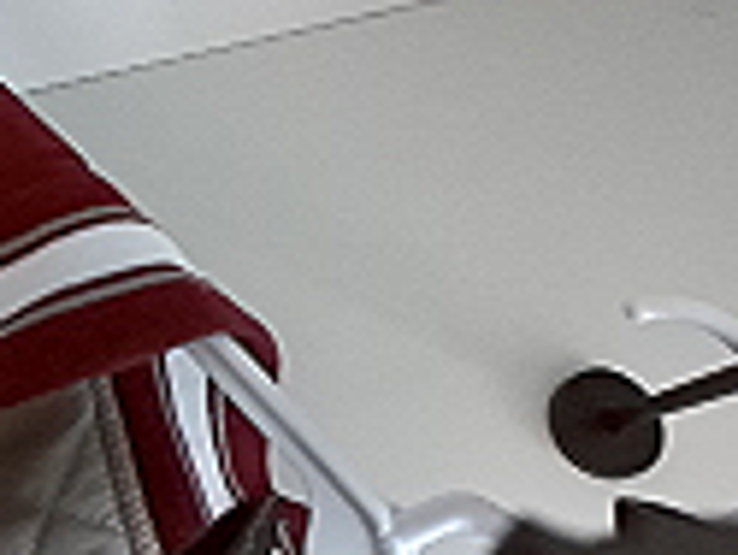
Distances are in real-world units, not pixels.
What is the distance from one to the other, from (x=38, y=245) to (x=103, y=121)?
0.559 ft

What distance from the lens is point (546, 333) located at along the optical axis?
9.65 inches

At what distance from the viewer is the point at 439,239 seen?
0.259m

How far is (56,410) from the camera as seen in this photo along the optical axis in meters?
0.138

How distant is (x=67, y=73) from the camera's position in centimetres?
26.8

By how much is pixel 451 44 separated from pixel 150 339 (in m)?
0.272

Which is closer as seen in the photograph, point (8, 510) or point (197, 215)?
point (8, 510)

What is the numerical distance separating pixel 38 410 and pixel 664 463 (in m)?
0.236

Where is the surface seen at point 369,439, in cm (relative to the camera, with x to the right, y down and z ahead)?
(0.0, 6.5, 21.1)

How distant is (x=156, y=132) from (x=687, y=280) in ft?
0.899

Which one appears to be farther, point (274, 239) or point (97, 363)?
point (274, 239)

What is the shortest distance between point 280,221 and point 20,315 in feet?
0.478

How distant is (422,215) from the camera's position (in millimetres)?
263

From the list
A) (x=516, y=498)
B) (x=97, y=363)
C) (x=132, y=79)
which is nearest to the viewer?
(x=97, y=363)

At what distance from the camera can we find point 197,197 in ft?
0.820

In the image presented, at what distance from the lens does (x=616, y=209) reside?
0.282 metres

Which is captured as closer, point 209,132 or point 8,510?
point 8,510

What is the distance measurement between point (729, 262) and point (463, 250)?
0.453ft

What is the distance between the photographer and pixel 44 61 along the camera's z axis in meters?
0.259

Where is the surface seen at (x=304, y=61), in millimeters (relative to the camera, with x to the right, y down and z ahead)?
(-37, -121, 299)

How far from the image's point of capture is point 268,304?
230 millimetres

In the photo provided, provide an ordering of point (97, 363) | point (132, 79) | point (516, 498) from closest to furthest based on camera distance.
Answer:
point (97, 363) → point (516, 498) → point (132, 79)

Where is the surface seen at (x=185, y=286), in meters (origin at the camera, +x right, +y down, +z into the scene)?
(-0.045, 0.002, 0.128)
